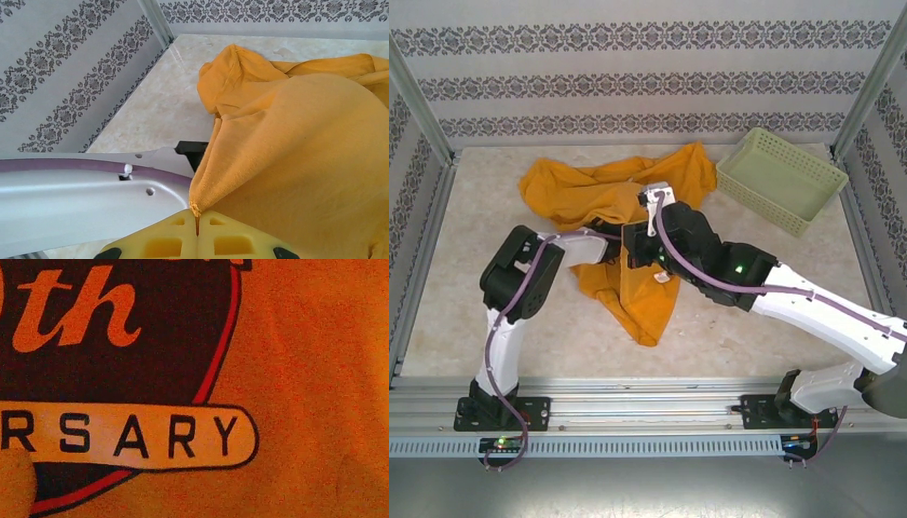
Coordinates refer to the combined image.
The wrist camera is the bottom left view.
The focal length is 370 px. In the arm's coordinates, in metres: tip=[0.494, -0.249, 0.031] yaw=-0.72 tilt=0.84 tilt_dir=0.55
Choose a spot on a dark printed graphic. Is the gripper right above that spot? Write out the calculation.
Dark printed graphic: at (65, 323)
Going straight down, the gripper lands at: (171, 470)
Gap right in the image ≈ -0.033 m
Gap up in the image ≈ 0.040 m
Image right, in the arm's axes = (cos(yaw), sin(yaw)) = (cos(-0.72), sin(-0.72)) = (0.752, -0.659)
Image up, in the arm's axes = (-sin(yaw), cos(yaw)) = (0.659, 0.752)
Move = gap right × image right + gap up × image up = -0.033 × (0.752, -0.659) + 0.040 × (0.659, 0.752) = (0.002, 0.052) m
Goal = tip + move = (0.494, -0.249) + (0.002, 0.052) = (0.496, -0.197) m
Length of the move = √(0.002² + 0.052²) = 0.052 m
Lined up (within 0.02 m)? 0.052 ≥ 0.02, so no
